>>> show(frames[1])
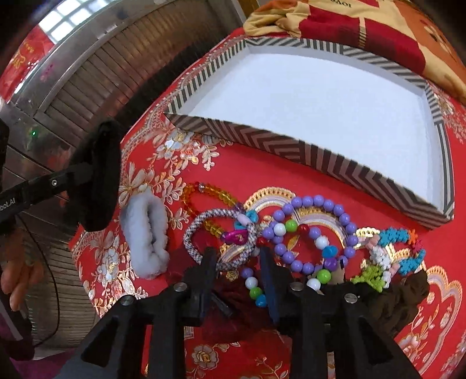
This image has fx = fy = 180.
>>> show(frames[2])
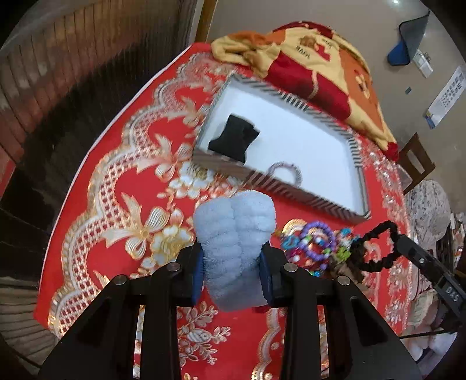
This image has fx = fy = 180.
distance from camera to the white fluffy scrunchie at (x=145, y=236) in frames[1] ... 14 cm.
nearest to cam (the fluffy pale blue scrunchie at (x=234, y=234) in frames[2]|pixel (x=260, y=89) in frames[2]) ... The fluffy pale blue scrunchie at (x=234, y=234) in frames[2].
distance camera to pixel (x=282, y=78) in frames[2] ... 38 cm.
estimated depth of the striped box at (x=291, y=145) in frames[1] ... 13 cm.
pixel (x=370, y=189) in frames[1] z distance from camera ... 11 cm.
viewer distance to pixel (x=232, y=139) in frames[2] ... 22 cm.
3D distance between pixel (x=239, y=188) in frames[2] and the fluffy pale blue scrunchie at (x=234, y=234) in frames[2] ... 15 cm.
